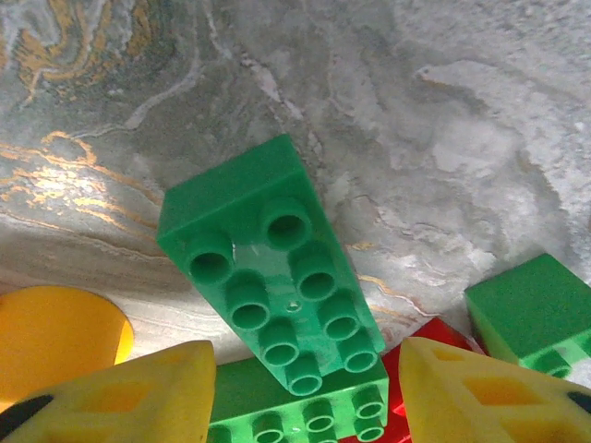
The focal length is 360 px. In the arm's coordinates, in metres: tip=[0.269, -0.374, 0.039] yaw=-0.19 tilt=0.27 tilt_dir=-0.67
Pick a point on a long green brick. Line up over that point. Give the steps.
Long green brick: at (272, 281)
Spot straight below the gripper: (303, 353)
Offset right in the image ≈ -0.007 m
Offset up in the image ≈ 0.025 m
Image right, in the arm's axes = (cos(yaw), sin(yaw)) = (cos(-0.19), sin(-0.19)) = (0.982, -0.189)
Image up, in the arm's axes = (-sin(yaw), cos(yaw)) = (0.189, 0.982)
Move = offset right × image right + offset up × image up = -0.007 × (0.982, -0.189) + 0.025 × (0.189, 0.982) = (-0.002, 0.026) m
New position = tip + move = (0.269, -0.374) + (-0.002, 0.026) = (0.267, -0.348) m
Length of the move = √((-0.002)² + 0.026²) = 0.026 m
Lined up to begin with (within 0.02 m)? 0.026 ≥ 0.02, so no
